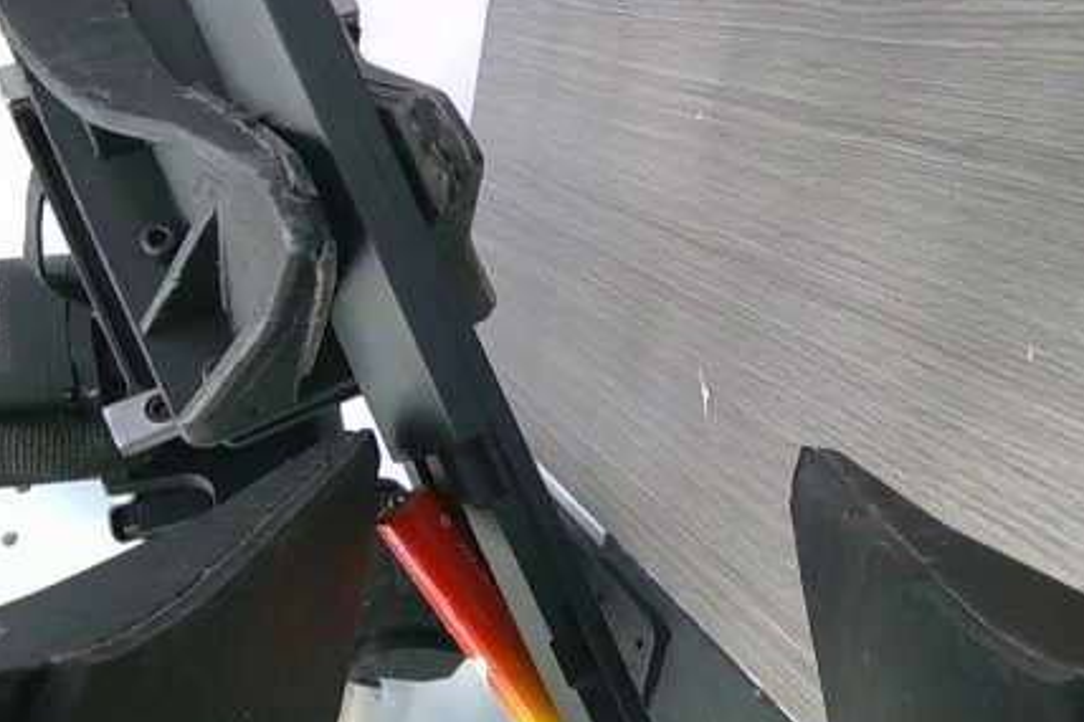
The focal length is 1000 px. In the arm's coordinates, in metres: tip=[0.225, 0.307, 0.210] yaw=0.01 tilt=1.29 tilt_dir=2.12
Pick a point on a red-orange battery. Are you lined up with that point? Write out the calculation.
Red-orange battery: pixel (467, 609)
Spot straight below the gripper: (583, 460)
Error right in the image ≈ -0.009 m
Error up in the image ≈ -0.022 m
Image right, in the arm's axes = (cos(yaw), sin(yaw)) = (cos(0.01), sin(0.01)) = (1.000, 0.010)
Image up, in the arm's axes = (-sin(yaw), cos(yaw)) = (-0.010, 1.000)
Move = error right * image right + error up * image up = -0.009 * (1.000, 0.010) + (-0.022) * (-0.010, 1.000) = (-0.009, -0.022) m
Goal = tip + move = (0.225, 0.307) + (-0.009, -0.022) = (0.216, 0.285) m
Length of the move = sqrt((-0.009)^2 + (-0.022)^2) = 0.024 m
Lined up (within 0.02 m)? 0.024 >= 0.02, so no
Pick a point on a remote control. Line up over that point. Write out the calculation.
Remote control: pixel (358, 241)
Spot straight below the gripper: (583, 460)
Error right in the image ≈ -0.001 m
Error up in the image ≈ 0.030 m
Image right, in the arm's axes = (cos(yaw), sin(yaw)) = (cos(0.01), sin(0.01)) = (1.000, 0.010)
Image up, in the arm's axes = (-sin(yaw), cos(yaw)) = (-0.010, 1.000)
Move = error right * image right + error up * image up = -0.001 * (1.000, 0.010) + 0.030 * (-0.010, 1.000) = (-0.001, 0.030) m
Goal = tip + move = (0.225, 0.307) + (-0.001, 0.030) = (0.224, 0.337) m
Length of the move = sqrt((-0.001)^2 + 0.030^2) = 0.030 m
Lined up before moving (within 0.02 m)? 0.030 >= 0.02, so no
